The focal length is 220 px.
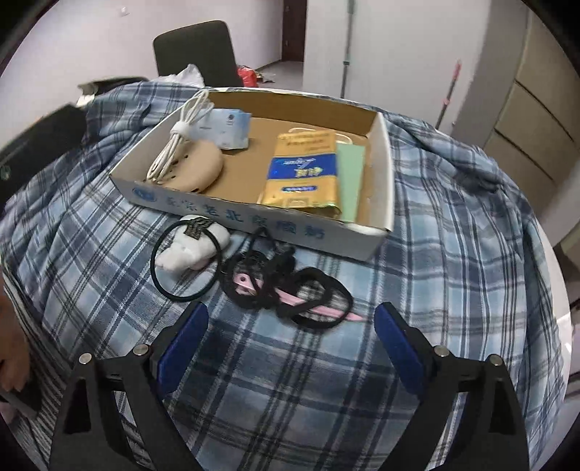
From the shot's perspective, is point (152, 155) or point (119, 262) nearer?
point (119, 262)

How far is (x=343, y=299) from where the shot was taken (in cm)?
14.5

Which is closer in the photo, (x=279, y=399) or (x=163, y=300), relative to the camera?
(x=279, y=399)

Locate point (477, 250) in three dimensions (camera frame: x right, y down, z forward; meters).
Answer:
(0.195, 0.009, 0.169)

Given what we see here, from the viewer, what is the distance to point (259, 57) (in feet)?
8.001

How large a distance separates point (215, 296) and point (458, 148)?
1.037 feet

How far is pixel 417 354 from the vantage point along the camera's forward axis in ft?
0.219

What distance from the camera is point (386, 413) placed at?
0.100 metres

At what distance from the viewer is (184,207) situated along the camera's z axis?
158mm

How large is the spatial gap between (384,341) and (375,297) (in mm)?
52

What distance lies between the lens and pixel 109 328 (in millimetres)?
120

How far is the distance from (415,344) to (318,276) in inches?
3.16

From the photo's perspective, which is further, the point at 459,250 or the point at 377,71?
the point at 377,71

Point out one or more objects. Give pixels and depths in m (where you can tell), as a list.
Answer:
- plaid cloth (453, 254): 0.166 m
- white plush hair tie (192, 250)
- cardboard box (254, 217): 0.144 m

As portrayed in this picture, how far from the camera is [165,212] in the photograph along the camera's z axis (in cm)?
18.1

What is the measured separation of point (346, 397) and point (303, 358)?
3.9cm

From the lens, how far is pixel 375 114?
0.218 metres

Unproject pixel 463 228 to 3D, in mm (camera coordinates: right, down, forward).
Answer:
(185, -15, 183)
